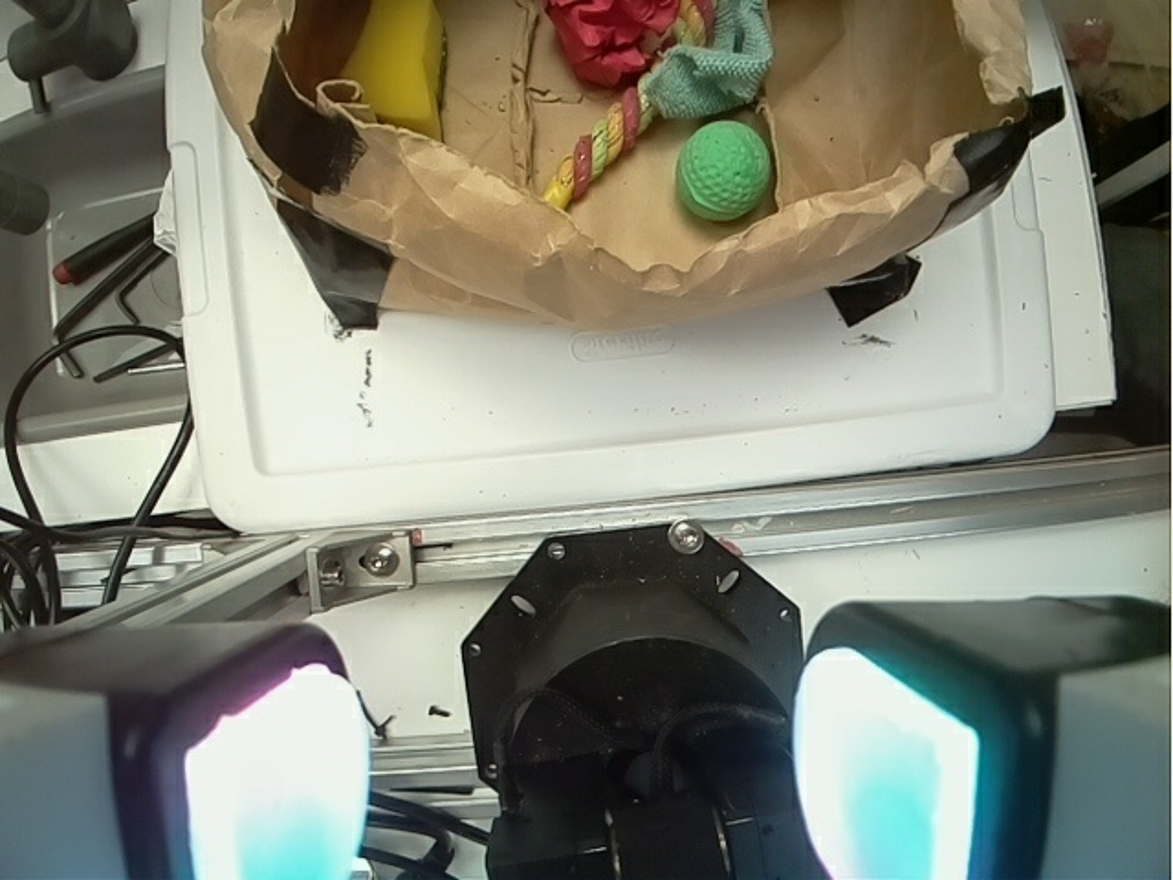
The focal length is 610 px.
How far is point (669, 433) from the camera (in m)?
0.279
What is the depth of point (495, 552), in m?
0.292
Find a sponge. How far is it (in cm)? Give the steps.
Location: (402, 63)
Opposite edges: (345, 66), (444, 71)
Span in the image = √((444 − 345)² + (71 − 66)²) = 99 px
Physical span ≈ 4.2 cm
Distance = focal length × physical span / span in the image = 610 × 4.2 / 99 = 25.9 cm
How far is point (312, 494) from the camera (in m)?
0.285
